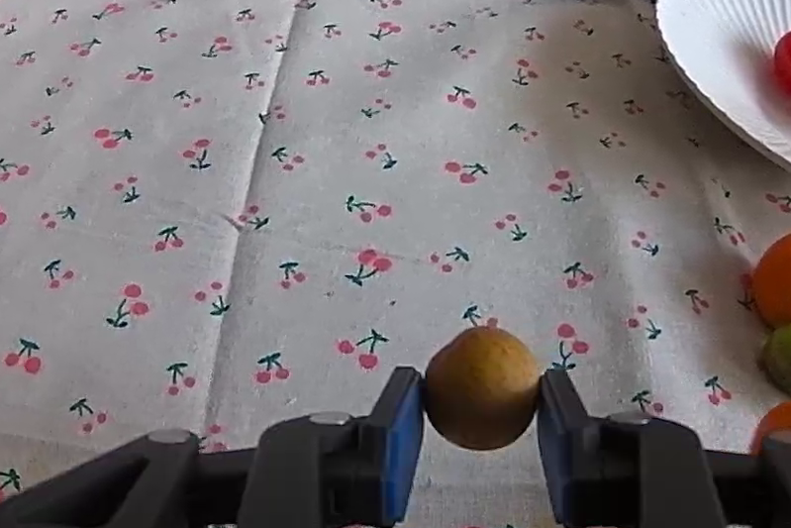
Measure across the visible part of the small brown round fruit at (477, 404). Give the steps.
Actual size ≈ 2.6 cm
Edges: (468, 450), (493, 327)
Apparent size = √((493 - 468)² + (450 - 327)²) = 126 px
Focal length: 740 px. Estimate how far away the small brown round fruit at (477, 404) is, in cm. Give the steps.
Depth = focal length × actual size / apparent size = 740 × 2.6 / 126 = 15.3 cm
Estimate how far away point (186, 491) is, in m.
0.086
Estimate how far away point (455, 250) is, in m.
0.286
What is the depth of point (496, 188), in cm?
31.4
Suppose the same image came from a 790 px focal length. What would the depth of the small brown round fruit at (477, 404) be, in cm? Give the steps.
Depth = focal length × actual size / apparent size = 790 × 2.6 / 126 = 16.3 cm
